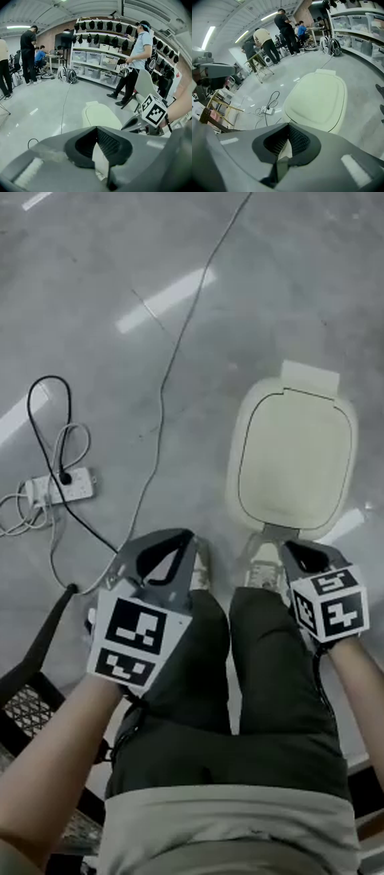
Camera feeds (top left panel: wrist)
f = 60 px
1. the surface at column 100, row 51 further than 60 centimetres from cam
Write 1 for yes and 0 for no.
1
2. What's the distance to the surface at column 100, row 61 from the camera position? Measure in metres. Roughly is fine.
1.39
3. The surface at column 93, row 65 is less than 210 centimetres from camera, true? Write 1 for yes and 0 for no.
1
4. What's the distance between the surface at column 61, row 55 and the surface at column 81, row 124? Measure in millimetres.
3058
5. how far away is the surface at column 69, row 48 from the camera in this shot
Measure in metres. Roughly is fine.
1.55
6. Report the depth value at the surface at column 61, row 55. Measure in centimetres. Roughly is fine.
209
